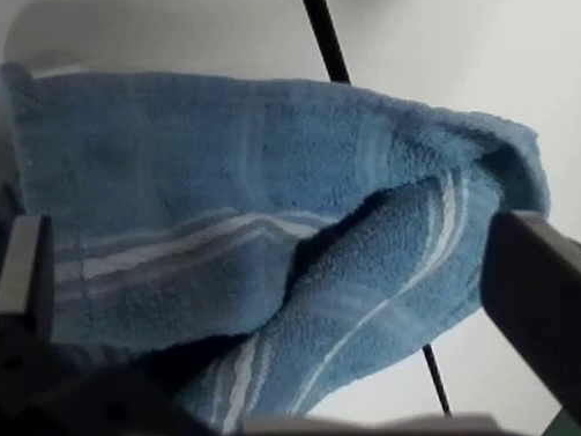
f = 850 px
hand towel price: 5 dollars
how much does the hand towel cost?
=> the hand towel costs 5 dollars.
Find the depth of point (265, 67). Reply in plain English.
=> Roughly 28.9 cm.
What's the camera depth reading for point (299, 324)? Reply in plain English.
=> About 26.0 cm from the camera.
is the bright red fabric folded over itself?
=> it's blue, not red
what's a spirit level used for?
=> it's used to check whether a surface is perfectly horizontal or vertical.
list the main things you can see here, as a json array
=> ["towel", "gripper fingers", "white surface", "thin black line"]
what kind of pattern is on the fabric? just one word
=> striped
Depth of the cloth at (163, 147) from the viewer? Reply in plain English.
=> Roughly 23.6 cm from the viewpoint.
